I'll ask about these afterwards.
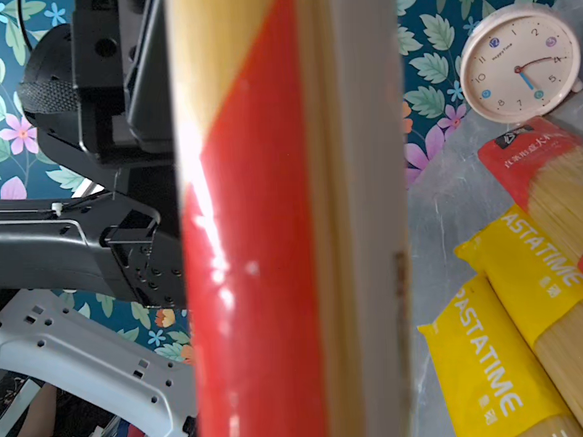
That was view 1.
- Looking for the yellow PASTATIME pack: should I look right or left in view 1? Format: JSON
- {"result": "right"}
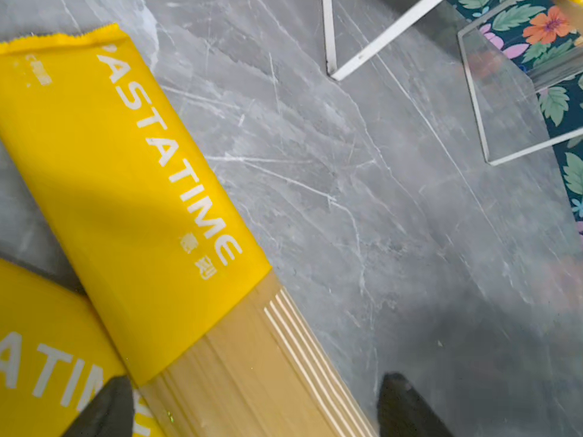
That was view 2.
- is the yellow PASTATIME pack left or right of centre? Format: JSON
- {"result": "left"}
